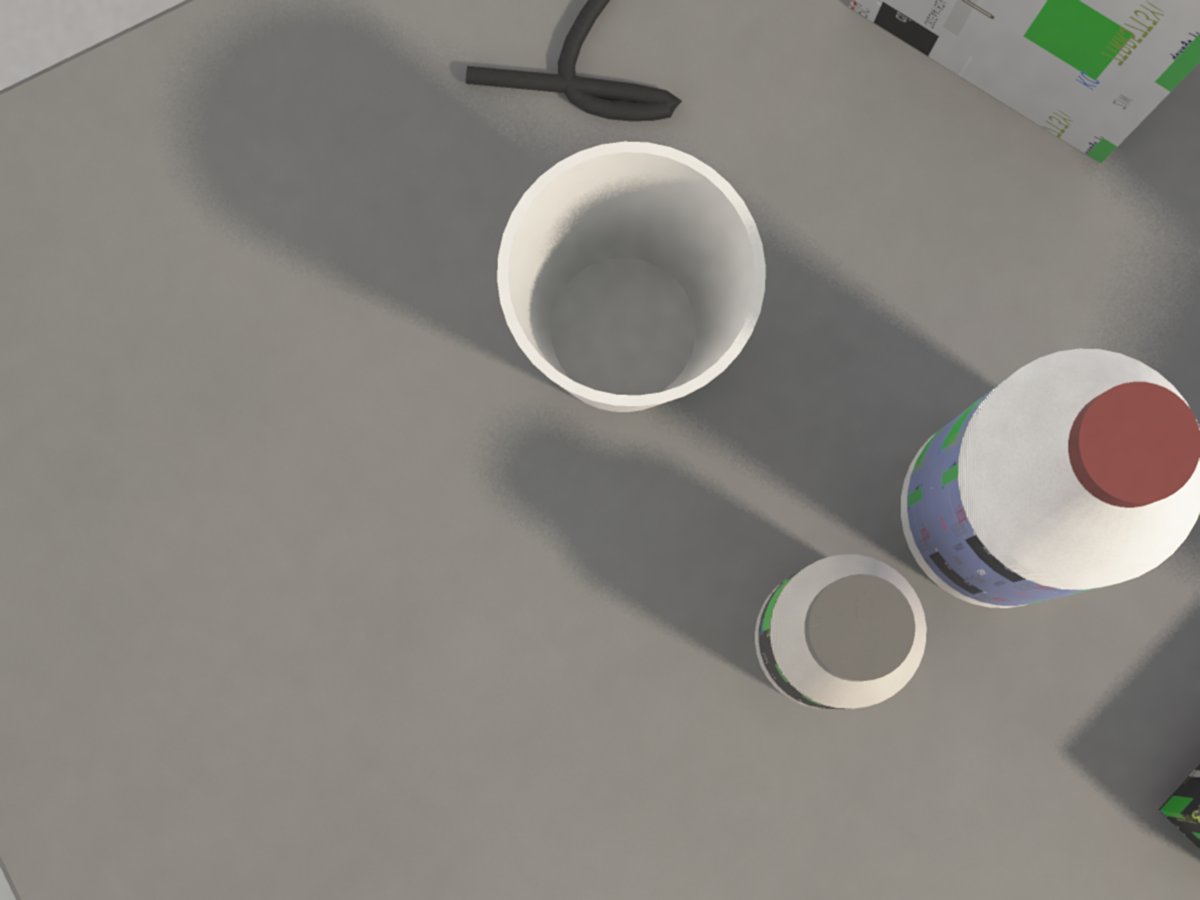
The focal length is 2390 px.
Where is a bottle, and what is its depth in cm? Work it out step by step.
Position in the image: (1055, 482)
Edges: (1023, 366), (1079, 592)
Apparent size = sqrt((1079 - 1023)^2 + (592 - 366)^2) = 233 px
Real size ≈ 6.2 cm
Depth = focal length * real size / apparent size = 2390 * 6.2 / 233 = 63.6 cm
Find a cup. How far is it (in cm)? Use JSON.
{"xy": [631, 275], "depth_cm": 77.6}
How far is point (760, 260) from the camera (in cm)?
67.6
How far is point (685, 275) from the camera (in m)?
0.764
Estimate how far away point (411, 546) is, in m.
0.769
